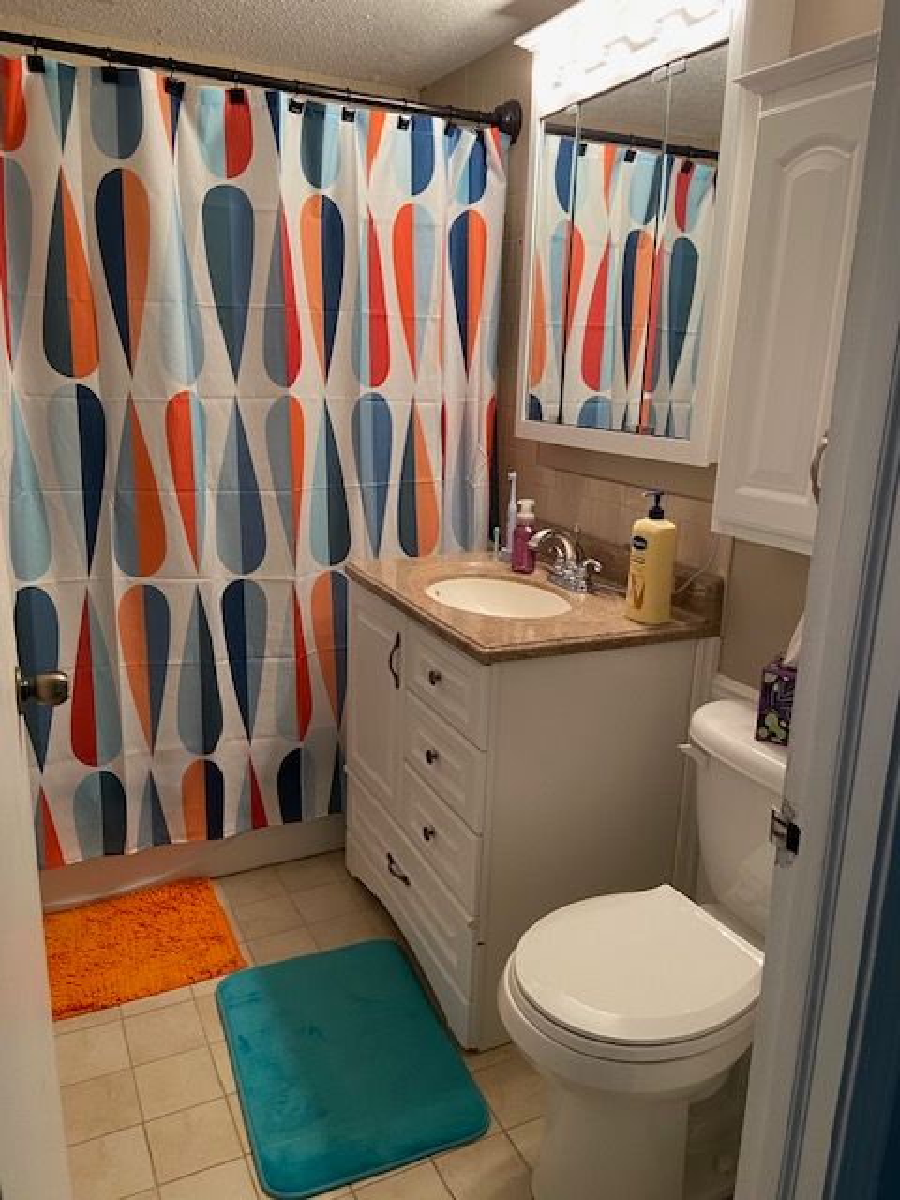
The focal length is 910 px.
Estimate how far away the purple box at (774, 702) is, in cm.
151.6
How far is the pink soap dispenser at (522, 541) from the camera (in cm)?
226.2
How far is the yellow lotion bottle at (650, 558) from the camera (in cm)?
185.7
